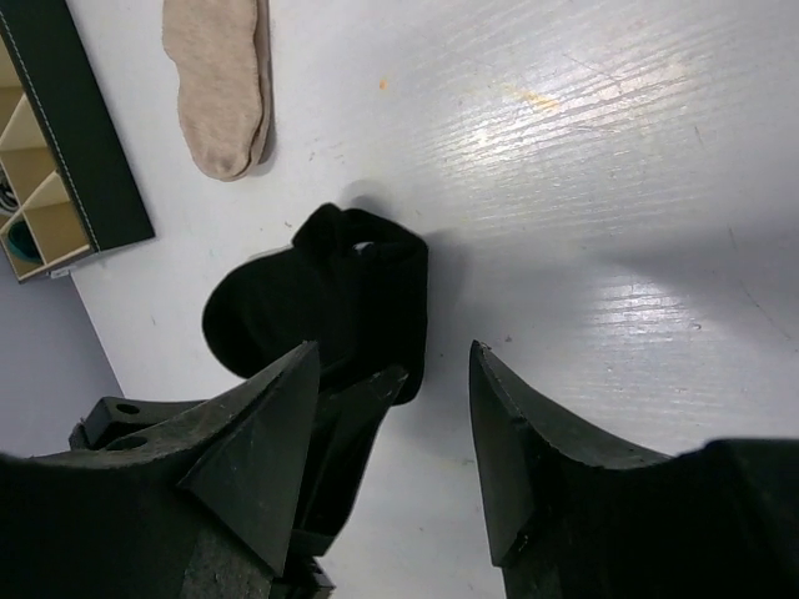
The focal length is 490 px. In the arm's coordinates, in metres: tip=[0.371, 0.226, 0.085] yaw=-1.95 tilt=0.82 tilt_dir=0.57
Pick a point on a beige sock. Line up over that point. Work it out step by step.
Beige sock: at (209, 34)
Going straight down, the gripper lands at: (516, 285)
Gap right in the image ~ -0.180 m
Gap up in the image ~ 0.097 m
Image right, in the arm's axes = (cos(yaw), sin(yaw)) = (cos(-1.95), sin(-1.95)) = (-0.370, -0.929)
Image up, in the arm's axes = (-sin(yaw), cos(yaw)) = (0.929, -0.370)
Move = gap right * image right + gap up * image up = -0.180 * (-0.370, -0.929) + 0.097 * (0.929, -0.370) = (0.157, 0.131) m
New position = tip + move = (0.371, 0.226) + (0.157, 0.131) = (0.528, 0.357) m
Distance to move = sqrt(0.157**2 + 0.131**2) = 0.204 m
Already lined up (within 0.02 m)? 0.204 >= 0.02, so no
